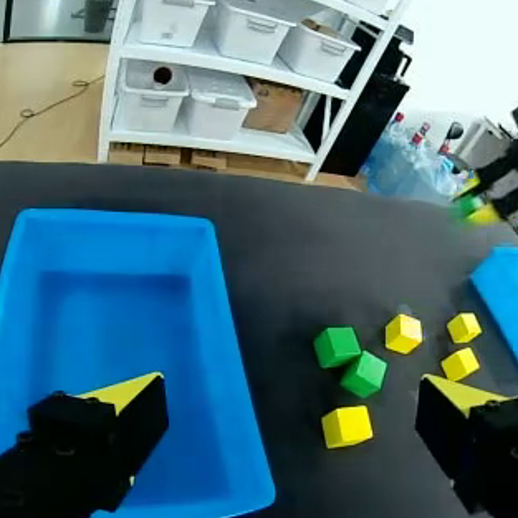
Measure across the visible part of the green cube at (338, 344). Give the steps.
Actual size ≈ 4.0 cm
Edges: (317, 353), (356, 338)
Size in pixels = √((356 − 317)² + (353 − 338)²) = 42 px
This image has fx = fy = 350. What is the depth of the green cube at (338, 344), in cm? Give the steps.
Depth = focal length × actual size / size in pixels = 350 × 4.0 / 42 = 33.3 cm
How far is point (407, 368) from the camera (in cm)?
36.1
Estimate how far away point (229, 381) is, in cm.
21.8
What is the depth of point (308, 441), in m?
0.266
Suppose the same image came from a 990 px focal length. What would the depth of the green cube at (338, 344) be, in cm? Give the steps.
Depth = focal length × actual size / size in pixels = 990 × 4.0 / 42 = 94.3 cm
